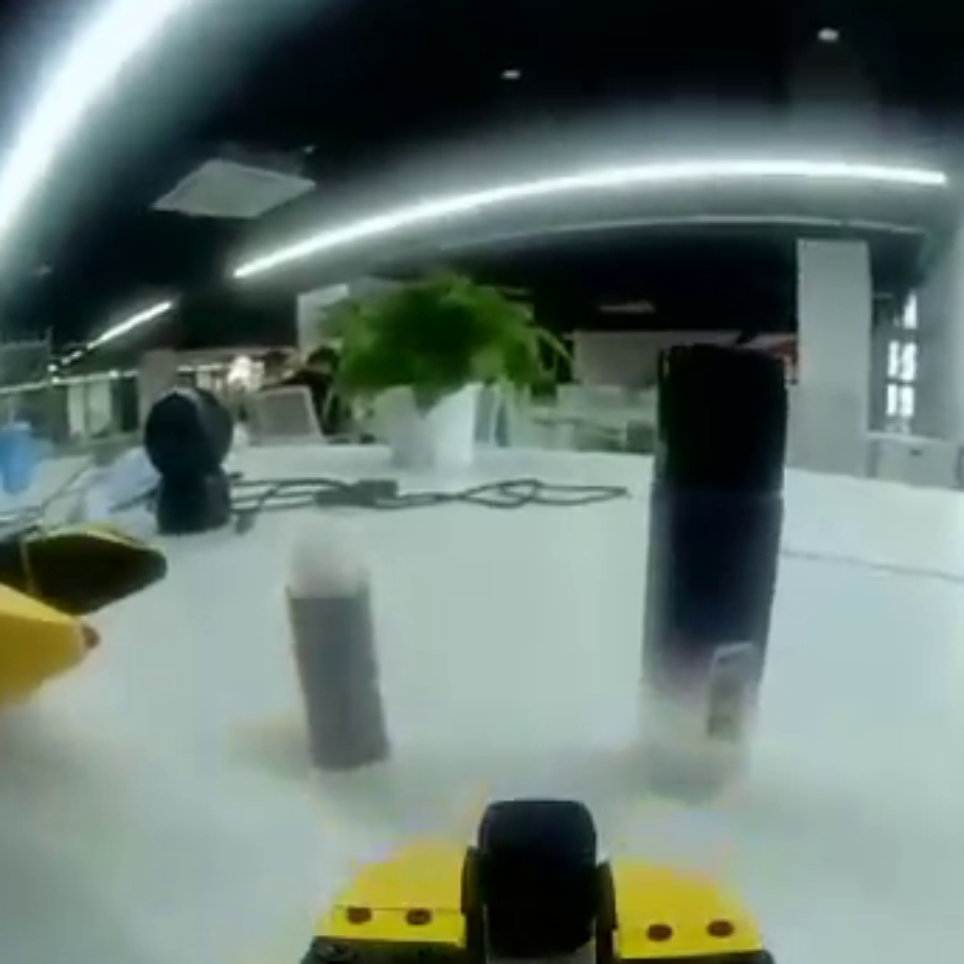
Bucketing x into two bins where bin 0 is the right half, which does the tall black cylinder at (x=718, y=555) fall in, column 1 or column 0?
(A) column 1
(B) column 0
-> (B)
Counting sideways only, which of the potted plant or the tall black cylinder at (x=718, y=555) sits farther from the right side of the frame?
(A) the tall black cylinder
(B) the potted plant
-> (B)
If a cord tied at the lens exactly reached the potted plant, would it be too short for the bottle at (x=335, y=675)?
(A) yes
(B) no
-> (B)
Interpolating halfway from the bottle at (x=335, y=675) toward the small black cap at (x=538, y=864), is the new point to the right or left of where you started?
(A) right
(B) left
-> (A)
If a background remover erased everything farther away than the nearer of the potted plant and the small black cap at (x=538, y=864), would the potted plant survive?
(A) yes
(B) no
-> (B)
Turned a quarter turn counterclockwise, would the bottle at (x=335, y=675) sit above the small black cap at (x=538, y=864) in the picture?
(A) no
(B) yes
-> (A)
